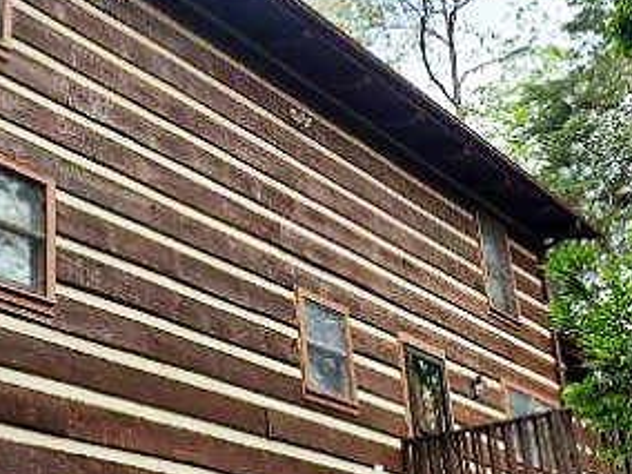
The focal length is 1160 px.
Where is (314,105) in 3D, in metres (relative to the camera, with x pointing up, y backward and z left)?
(1.39, -12.37, 0.01)

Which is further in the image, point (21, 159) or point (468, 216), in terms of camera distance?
point (468, 216)

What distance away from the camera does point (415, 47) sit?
2690cm

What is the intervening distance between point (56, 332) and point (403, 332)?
5.54 m

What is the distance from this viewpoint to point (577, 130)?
91.2ft

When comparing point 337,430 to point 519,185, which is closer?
point 337,430

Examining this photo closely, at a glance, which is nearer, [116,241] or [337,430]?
[116,241]

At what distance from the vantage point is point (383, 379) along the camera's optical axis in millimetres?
12108

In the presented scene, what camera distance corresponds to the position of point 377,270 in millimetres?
12611

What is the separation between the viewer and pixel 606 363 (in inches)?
295

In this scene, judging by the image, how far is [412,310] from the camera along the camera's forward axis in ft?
42.8

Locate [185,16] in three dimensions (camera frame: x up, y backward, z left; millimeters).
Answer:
(2027, -10568, 1188)

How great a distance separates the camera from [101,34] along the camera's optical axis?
9304 millimetres

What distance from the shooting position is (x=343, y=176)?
1251 cm

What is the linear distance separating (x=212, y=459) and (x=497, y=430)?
3607 millimetres

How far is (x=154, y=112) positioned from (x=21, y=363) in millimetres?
2935

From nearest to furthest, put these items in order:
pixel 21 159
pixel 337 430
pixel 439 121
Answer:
pixel 21 159
pixel 337 430
pixel 439 121

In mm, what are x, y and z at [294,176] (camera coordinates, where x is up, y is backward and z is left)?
(595, -11574, 211)

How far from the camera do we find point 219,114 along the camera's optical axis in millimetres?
10626

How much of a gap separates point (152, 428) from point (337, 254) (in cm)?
382

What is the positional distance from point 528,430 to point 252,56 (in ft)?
14.6

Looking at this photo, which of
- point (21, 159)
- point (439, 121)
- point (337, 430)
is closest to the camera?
point (21, 159)

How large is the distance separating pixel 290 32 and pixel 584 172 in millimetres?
17689
